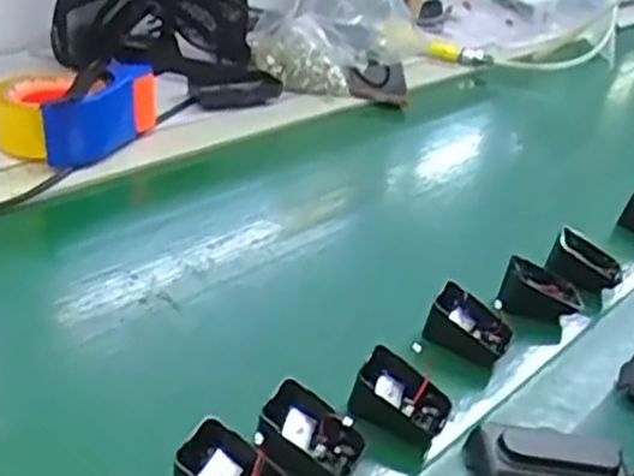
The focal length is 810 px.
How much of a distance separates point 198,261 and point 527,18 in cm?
100.9

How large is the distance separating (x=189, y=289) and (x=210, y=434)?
18.8cm

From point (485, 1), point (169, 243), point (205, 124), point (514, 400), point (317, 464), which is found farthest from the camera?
point (485, 1)

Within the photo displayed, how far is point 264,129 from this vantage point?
979mm

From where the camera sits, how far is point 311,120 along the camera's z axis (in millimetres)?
1023

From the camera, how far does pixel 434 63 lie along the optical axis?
1.204m

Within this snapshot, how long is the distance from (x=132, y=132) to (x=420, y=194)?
82.8 centimetres

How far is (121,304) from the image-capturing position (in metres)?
0.628

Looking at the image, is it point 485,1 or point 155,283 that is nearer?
point 155,283

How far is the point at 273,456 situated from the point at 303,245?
0.870 ft

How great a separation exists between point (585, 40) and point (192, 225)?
0.901 meters

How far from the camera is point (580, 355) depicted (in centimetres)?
65.5

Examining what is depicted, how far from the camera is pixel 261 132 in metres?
0.979

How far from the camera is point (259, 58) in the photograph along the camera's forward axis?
40.31 inches

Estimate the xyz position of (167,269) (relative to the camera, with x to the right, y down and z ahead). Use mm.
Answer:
(-123, 26, 665)

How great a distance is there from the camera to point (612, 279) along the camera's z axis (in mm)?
773

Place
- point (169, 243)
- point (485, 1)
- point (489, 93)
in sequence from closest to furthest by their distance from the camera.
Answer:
point (169, 243) < point (489, 93) < point (485, 1)

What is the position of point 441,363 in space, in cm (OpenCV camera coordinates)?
(9.9, 10.0, 64.7)

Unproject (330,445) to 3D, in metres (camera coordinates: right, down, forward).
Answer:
(0.009, 0.134, 0.523)

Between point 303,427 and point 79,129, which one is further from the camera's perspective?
point 79,129

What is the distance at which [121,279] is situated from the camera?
0.647 meters

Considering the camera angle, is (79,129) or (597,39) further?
(597,39)

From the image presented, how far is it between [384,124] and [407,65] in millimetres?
174
